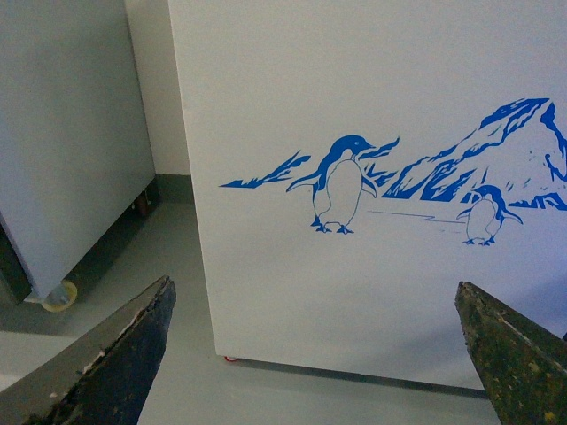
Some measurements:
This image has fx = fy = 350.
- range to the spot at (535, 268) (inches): 16.5
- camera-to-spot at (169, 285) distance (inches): 3.9
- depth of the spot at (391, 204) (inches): 15.9
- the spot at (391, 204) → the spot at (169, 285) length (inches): 13.5
